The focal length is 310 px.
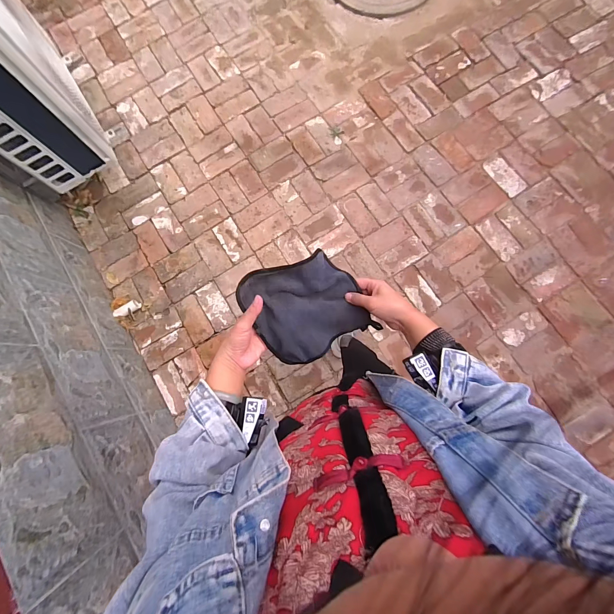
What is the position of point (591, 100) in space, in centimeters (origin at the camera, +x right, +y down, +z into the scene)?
(156.3, -113.3, 170.1)

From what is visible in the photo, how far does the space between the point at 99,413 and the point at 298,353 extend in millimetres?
916

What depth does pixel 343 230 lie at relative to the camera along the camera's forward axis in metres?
1.559

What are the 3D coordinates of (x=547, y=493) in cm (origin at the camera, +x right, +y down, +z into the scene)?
(17.0, 13.2, 21.9)

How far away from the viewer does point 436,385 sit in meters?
0.448

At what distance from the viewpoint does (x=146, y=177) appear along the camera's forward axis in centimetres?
168.5

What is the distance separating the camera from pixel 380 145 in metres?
1.689

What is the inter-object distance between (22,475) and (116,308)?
897 millimetres

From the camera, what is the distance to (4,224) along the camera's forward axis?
44.74 inches

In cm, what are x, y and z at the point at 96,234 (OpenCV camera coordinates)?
(-109.2, -37.8, 160.8)

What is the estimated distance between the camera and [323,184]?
64.64 inches

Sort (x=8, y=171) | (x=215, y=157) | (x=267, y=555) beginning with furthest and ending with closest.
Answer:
(x=215, y=157) → (x=8, y=171) → (x=267, y=555)

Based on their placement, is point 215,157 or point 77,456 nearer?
point 77,456

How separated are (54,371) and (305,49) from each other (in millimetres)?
2068

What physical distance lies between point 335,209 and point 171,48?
1.419 m

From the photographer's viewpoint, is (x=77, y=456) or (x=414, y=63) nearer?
(x=77, y=456)

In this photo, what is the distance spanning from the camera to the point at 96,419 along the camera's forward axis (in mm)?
1024

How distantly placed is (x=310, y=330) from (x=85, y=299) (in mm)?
1262

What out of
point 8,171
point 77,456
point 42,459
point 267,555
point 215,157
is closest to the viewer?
point 267,555

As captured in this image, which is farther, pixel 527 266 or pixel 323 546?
pixel 527 266

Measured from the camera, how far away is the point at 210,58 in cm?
180.0

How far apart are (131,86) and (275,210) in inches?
45.97

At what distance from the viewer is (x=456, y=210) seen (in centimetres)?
158.5
